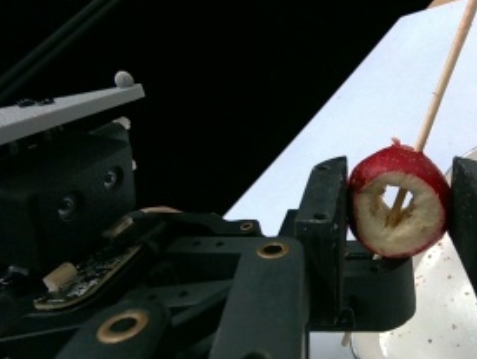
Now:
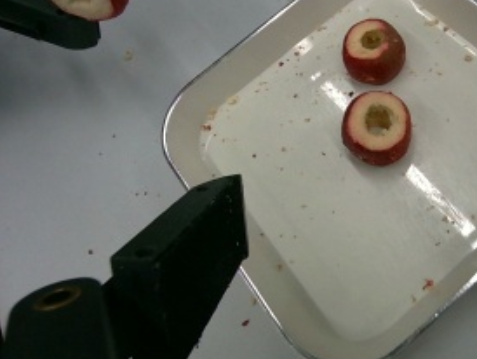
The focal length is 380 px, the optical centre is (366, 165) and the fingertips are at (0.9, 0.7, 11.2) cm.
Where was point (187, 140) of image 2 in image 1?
[370, 342]
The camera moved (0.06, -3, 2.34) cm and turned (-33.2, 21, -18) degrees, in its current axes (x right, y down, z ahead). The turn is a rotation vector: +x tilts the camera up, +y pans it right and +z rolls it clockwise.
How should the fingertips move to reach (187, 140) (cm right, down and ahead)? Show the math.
In image 1: (370, 342)
Lens distortion: small
With the camera's turn undone = (370, 342) rotated by (33.2, -21, 18) degrees = (208, 85)
Disparity in y = 85 - 140 = -55 px
Pixels from centre = 85 - 165 = -80 px
Depth = (focal length × move down - pixels from centre × move ahead) / disparity = (380 × (-3) - (-80) × 2.34) / (-55) = (-1140 - (-187.2)) / (-55) = -952.8 / (-55) = 17.3 cm
Right of the camera = (x - centre x) × depth / focal length = (187 - 366) × 17.3 / 380 = -8.1 cm
Down from the camera = (y - centre y) × depth / focal length = (140 - 165) × 17.3 / 380 = -1.1 cm
Offset = (right, down, depth) - fingertips = (-8.1, -1.1, 17.3) - (0.9, 0.7, 11.2) = (-9.0, -1.8, 6.1) cm
Would the fingertips close on that exact spot? no
